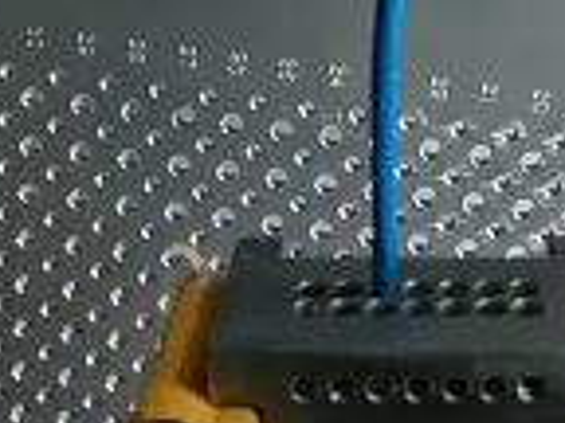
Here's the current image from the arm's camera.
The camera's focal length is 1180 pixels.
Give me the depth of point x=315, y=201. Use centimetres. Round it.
It's 48 cm away.
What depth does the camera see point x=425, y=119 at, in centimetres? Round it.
That's 46 cm.
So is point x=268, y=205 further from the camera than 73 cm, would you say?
no
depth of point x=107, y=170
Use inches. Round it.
Roughly 19 in from the viewpoint.
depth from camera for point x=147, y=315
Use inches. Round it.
20 in, roughly.
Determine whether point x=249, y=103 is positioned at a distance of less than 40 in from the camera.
yes
